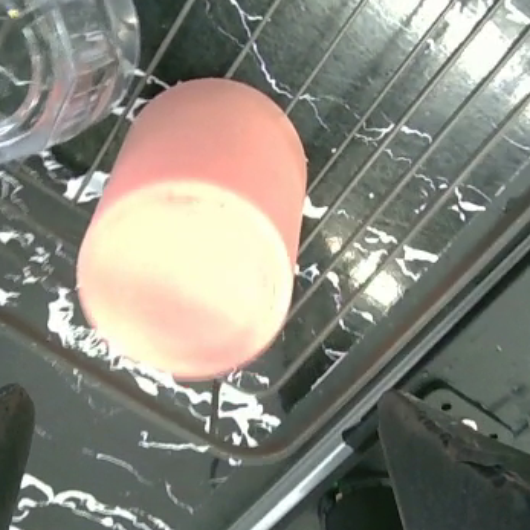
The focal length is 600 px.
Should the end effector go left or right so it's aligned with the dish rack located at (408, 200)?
Right, judging by the image.

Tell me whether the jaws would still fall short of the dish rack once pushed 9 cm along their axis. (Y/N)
Y.

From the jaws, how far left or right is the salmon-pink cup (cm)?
Approximately 0.6 cm to the left.

